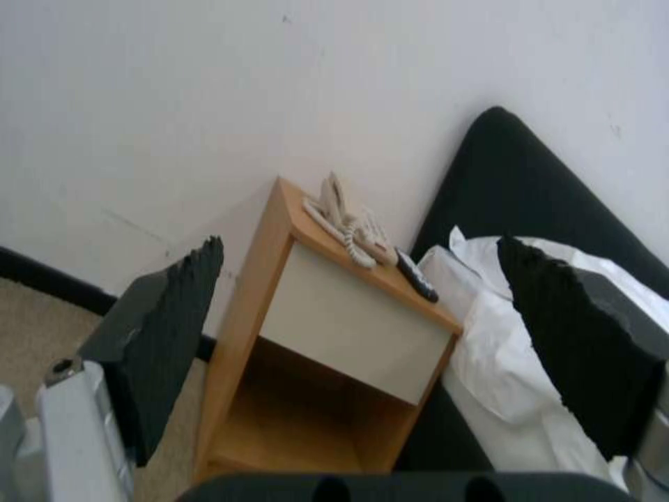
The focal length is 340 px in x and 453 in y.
**Question:** Which has the larger depth value, point (164,176) or point (329,335)? Reply in plain English.
**Answer:** It would be point (164,176).

**Question:** In terms of distance to the camera, which is greater: point (451,329) or point (259,111)? Reply in plain English.
**Answer:** Point (259,111), it's more distant.

**Question:** I'd like the distance from the camera to point (488,87). (in mm) Reply in plain English.
**Answer:** Roughly 912 mm.

**Question:** Measure how far point (372,175) and point (244,226) are from each other. (in mm) Reply in plain English.
**Answer:** It's about 349 mm.

**Question:** How far off is point (244,226) from whoever took this picture? (in mm) Reply in plain English.
**Answer:** 874 mm.

**Question:** Please report the distance between the lens and point (372,175). (in mm) Reply in plain English.
**Answer:** That's 910 mm.

**Question:** Find the real distance, not the image one, between point (164,176) and point (488,87). (in mm) Reply in plain English.
**Answer:** Roughly 846 mm in a straight line.

